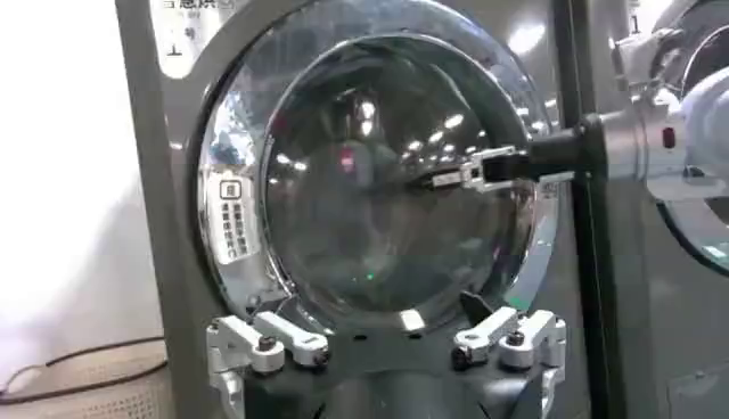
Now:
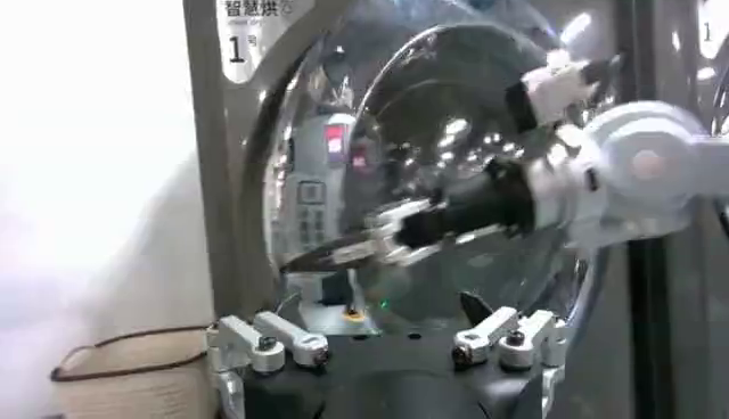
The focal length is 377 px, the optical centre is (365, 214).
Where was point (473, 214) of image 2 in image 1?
moved
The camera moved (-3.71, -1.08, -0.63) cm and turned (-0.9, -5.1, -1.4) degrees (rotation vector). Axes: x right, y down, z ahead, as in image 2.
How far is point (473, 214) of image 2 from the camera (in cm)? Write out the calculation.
Same point in image 1: it moved, so can't triangulate
Estimated depth ≈ 29.9 cm
